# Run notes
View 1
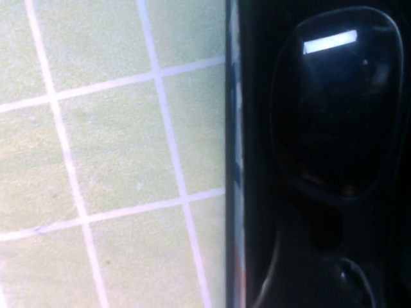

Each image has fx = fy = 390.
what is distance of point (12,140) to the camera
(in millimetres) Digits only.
146
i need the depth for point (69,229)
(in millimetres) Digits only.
149
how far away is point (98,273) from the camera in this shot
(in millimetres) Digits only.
151
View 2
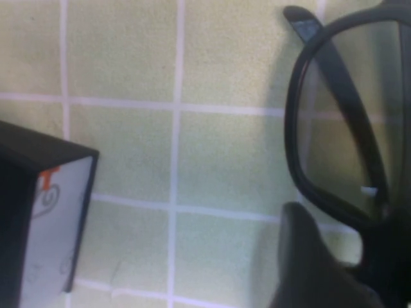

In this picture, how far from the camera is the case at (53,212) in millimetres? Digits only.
144
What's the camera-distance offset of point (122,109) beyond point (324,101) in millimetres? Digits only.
21
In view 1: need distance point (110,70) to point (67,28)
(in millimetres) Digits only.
21
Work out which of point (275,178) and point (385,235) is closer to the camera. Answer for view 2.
point (385,235)
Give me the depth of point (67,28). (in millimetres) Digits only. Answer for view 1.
141
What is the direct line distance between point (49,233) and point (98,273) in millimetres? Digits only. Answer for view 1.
24
